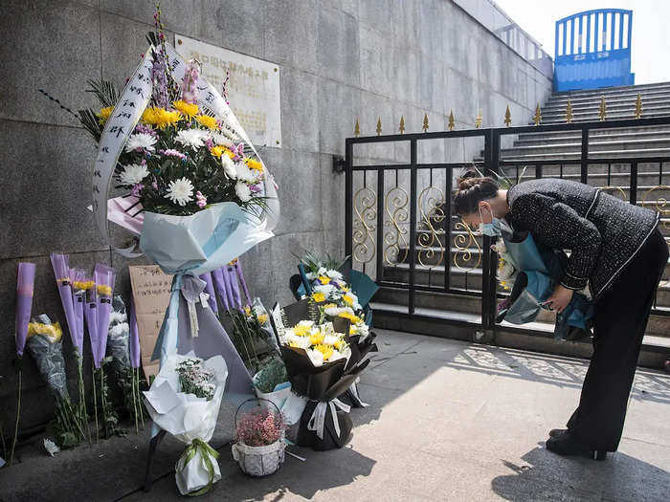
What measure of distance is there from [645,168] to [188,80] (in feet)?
25.0

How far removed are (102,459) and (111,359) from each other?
2.19ft

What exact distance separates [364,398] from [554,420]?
1.32 meters

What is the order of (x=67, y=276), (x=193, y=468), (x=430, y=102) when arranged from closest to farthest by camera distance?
(x=193, y=468) < (x=67, y=276) < (x=430, y=102)

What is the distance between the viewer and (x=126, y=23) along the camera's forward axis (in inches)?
158

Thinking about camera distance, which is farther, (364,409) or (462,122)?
(462,122)

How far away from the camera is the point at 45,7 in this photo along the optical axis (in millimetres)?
3514

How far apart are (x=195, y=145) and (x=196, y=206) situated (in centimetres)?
31

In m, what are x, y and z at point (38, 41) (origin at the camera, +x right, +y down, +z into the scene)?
(-1.86, -1.31, 3.48)

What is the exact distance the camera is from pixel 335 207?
253 inches

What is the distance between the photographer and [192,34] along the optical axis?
180 inches

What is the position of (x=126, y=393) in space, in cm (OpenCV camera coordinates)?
(-140, 96, 372)

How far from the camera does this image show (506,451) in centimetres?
327

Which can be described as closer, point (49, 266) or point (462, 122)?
point (49, 266)

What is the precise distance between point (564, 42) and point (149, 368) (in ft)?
46.9

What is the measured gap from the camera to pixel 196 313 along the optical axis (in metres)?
3.17

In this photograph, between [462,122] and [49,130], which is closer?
[49,130]

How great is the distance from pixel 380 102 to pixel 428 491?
544cm

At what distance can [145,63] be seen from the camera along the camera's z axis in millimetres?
2854

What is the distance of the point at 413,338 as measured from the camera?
589cm

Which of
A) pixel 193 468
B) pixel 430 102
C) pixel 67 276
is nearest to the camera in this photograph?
pixel 193 468

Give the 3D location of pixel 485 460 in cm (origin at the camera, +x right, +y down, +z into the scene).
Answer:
(86, 119, 316)

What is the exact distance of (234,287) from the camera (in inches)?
183
